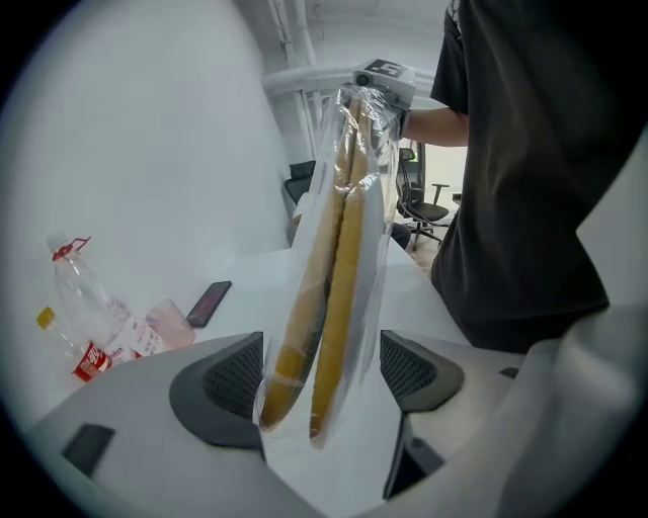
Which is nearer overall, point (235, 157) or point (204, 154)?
point (204, 154)

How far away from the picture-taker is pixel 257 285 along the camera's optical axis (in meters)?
0.394

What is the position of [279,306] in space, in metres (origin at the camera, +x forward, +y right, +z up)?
(0.319, -0.099, -0.104)

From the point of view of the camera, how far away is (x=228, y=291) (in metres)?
0.390

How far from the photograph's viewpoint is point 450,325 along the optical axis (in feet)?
0.661

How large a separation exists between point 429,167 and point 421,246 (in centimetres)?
127.9

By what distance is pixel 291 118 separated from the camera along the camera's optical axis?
1491 mm

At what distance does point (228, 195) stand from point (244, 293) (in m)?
0.450

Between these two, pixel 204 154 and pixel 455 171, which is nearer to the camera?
pixel 204 154

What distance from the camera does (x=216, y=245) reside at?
467 millimetres

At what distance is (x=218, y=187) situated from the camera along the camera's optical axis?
49.1 cm

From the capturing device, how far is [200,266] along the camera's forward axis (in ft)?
1.265

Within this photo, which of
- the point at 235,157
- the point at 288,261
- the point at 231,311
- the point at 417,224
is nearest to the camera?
the point at 231,311

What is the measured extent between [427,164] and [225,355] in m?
2.796

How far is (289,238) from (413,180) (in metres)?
1.966

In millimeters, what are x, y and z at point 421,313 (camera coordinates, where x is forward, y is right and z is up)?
(236, 171, -97)

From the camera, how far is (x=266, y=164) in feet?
3.438
